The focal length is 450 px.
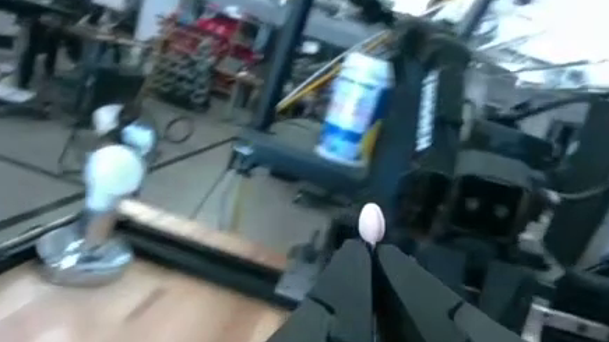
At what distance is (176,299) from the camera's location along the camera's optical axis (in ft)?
1.788

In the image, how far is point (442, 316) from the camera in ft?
0.223

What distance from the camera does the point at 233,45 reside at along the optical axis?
5.105 meters

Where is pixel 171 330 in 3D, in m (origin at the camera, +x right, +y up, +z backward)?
(-0.142, -0.170, -0.487)

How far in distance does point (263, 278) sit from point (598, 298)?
438mm

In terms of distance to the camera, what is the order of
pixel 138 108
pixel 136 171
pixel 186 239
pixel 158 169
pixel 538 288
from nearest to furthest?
pixel 538 288
pixel 136 171
pixel 186 239
pixel 138 108
pixel 158 169

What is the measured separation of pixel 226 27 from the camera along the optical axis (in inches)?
197.88

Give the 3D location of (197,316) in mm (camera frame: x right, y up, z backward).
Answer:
(-123, -168, -526)

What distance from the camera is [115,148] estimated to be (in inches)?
20.45

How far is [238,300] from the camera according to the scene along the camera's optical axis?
58.4 centimetres

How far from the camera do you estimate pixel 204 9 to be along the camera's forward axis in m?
4.904

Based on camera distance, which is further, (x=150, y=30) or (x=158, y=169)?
(x=150, y=30)

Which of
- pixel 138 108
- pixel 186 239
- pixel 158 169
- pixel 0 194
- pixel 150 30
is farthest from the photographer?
pixel 150 30

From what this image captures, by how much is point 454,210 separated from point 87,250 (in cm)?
43.0

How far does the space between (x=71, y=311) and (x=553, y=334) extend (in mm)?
442

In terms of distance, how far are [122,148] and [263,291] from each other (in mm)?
249

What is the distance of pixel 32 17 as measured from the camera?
148.52 inches

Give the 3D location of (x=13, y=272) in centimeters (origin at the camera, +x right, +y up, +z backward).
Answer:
(-31.2, -11.0, -50.1)

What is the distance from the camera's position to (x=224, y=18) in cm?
498.6

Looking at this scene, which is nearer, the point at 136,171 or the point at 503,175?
the point at 503,175

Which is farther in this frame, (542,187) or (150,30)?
(150,30)

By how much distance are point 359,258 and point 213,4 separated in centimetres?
523.3

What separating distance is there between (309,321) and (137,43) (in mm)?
5181
